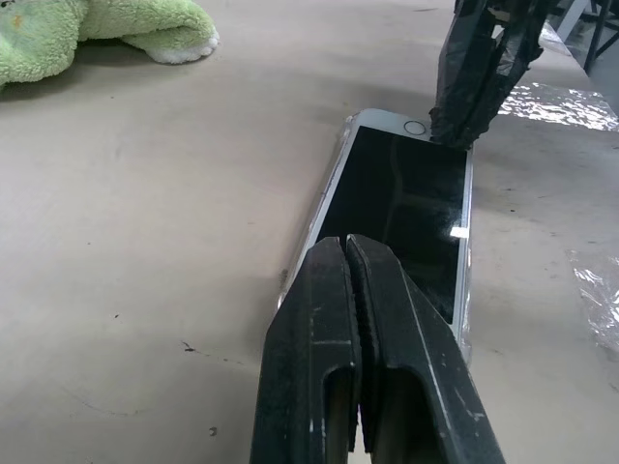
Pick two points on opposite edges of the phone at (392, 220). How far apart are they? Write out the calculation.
Physical span ≈ 6.2 cm
Edges: (316, 203), (469, 239)
Apparent span = √((469 - 316)² + (239 - 203)²) = 157 px
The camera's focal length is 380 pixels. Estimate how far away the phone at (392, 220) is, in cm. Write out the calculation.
Depth = focal length · physical span / apparent span = 380 · 6.2 / 157 = 15.0 cm
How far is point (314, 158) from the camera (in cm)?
18.1
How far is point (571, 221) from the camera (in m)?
0.168
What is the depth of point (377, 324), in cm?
6.3
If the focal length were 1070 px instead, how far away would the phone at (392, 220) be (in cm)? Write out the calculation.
Depth = focal length · physical span / apparent span = 1070 · 6.2 / 157 = 42.3 cm
